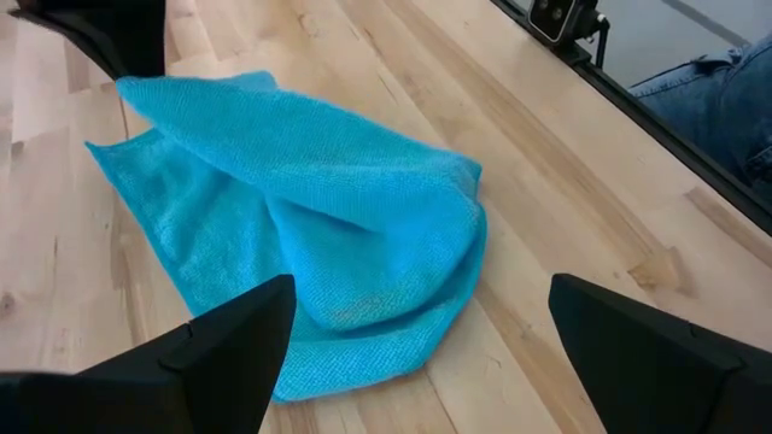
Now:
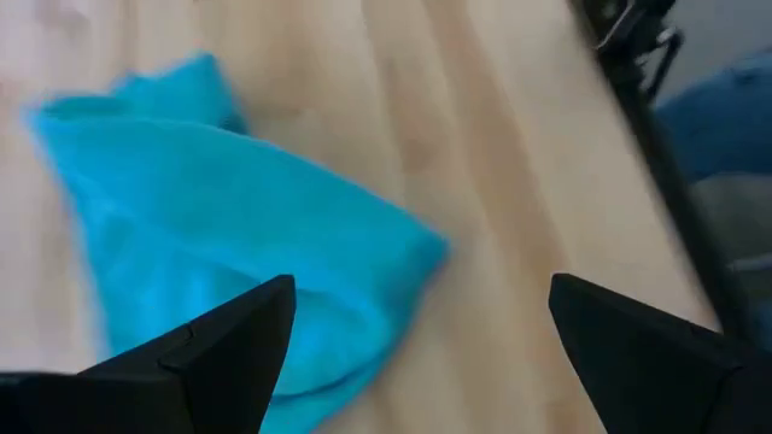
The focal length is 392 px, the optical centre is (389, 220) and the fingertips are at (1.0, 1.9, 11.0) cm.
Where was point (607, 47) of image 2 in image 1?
[560, 42]
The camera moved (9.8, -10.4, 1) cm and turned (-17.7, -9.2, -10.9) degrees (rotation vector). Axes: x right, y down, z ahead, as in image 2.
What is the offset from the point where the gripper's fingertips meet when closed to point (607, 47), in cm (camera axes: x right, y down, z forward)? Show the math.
In image 1: (560, 42)
Lens distortion: small
Without the rotation = (560, 42) rotated by (17.7, 9.2, 10.9) degrees = (749, -107)
Shift in y = -107 − 47 = -154 px
Pixels from centre = -107 − 220 = -327 px
Depth = (focal length × move down − pixels from centre × move ahead) / shift = (392 × (-10.4) − (-327) × 1) / (-154) = (-4076.8 − (-327)) / (-154) = -3749.8 / (-154) = 24.3 cm
Right of the camera ≈ 13.6 cm
Down from the camera ≈ -10.9 cm
Offset = (right, down, depth) − fingertips = (13.6, -10.9, 24.3) − (1.0, 1.9, 11.0) = (12.6, -12.8, 13.3) cm
Between the fingers? no
